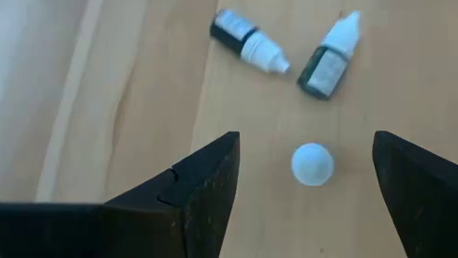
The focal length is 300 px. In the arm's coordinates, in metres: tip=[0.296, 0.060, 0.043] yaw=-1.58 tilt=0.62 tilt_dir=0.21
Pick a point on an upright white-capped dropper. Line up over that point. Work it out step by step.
Upright white-capped dropper: at (314, 164)
Going straight down, the gripper lands at: (301, 148)
Offset right in the image ≈ 0.005 m
Offset up in the image ≈ -0.007 m
Image right, in the arm's axes = (cos(yaw), sin(yaw)) = (cos(-1.58), sin(-1.58)) = (-0.009, -1.000)
Image up, in the arm's axes = (-sin(yaw), cos(yaw)) = (1.000, -0.009)
Move = offset right × image right + offset up × image up = 0.005 × (-0.009, -1.000) + (-0.007) × (1.000, -0.009) = (-0.007, -0.005) m
Target = tip + move = (0.296, 0.060) + (-0.007, -0.005) = (0.289, 0.055) m
Distance to move = √((-0.007)² + (-0.005)²) = 0.009 m
Lined up before moving (within 0.02 m)? 0.009 < 0.02, so yes
